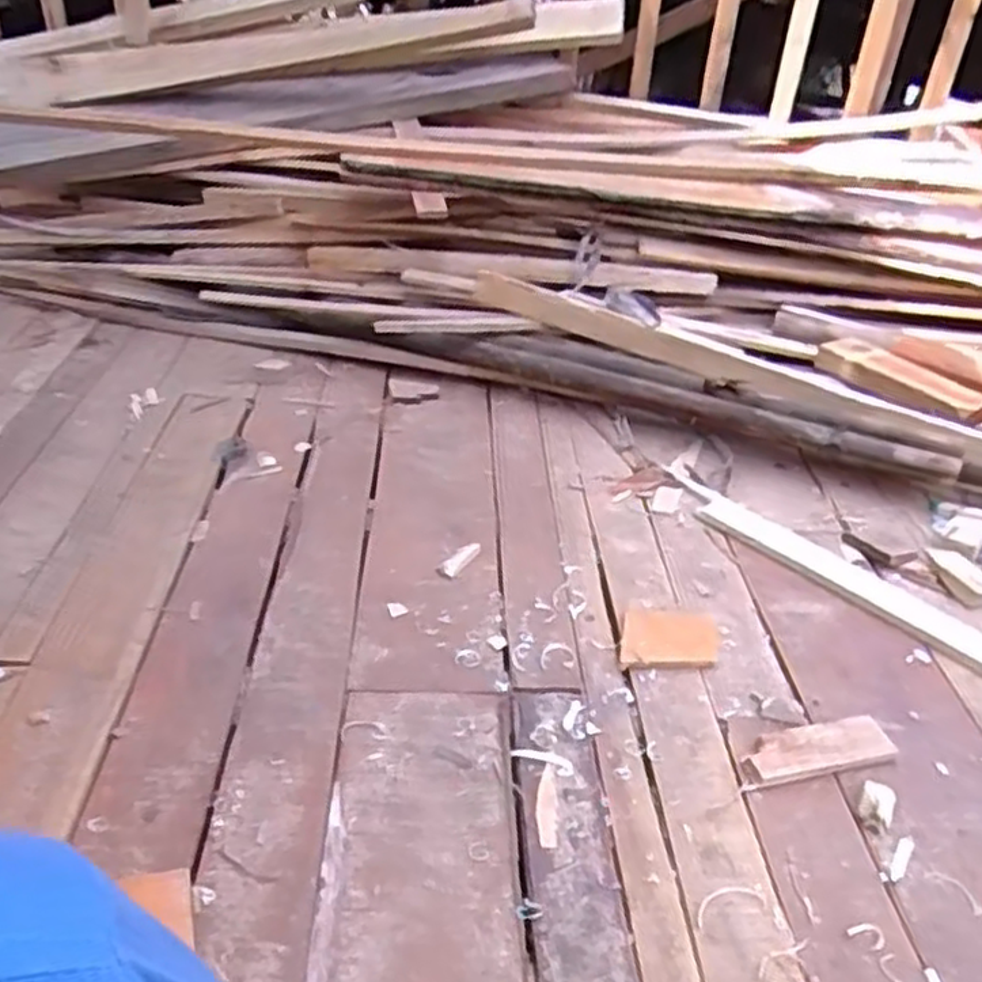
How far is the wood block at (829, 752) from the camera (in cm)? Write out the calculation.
Opposite edges: (742, 766), (888, 736)
Actual size ~ 16.4 cm
Size in pixels = sqrt((888 - 742)**2 + (766 - 736)**2) = 149 px
Focal length ~ 910 px
Depth = focal length * actual size / size in pixels = 910 * 16.4 / 149 = 100.2 cm
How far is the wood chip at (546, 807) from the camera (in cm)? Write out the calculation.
Opposite edges: (547, 765), (546, 850)
Actual size ~ 8.7 cm
Size in pixels = sqrt((547 - 546)**2 + (850 - 765)**2) = 85 px
Depth = focal length * actual size / size in pixels = 910 * 8.7 / 85 = 93.1 cm
